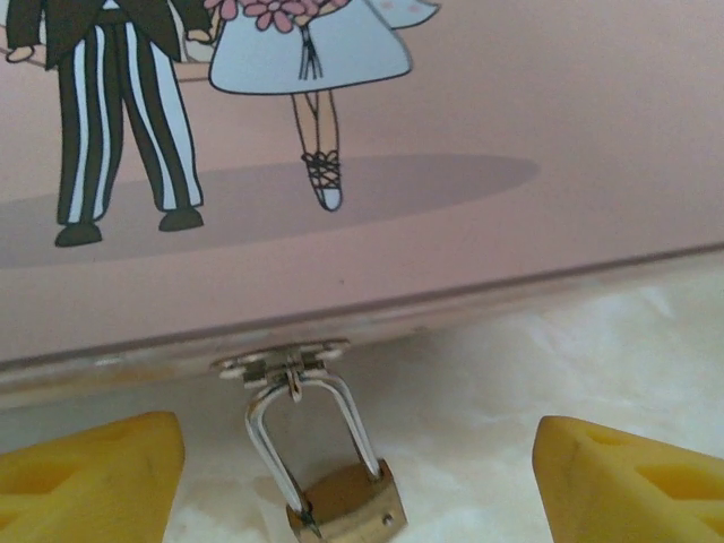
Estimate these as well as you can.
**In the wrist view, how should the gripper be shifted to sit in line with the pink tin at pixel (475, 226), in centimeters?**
right 2 cm; up 5 cm

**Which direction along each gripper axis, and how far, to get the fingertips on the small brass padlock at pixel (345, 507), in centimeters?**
left 0 cm; down 4 cm; forward 1 cm

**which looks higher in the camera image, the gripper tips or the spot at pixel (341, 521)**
the gripper tips

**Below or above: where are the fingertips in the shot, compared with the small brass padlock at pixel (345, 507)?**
above

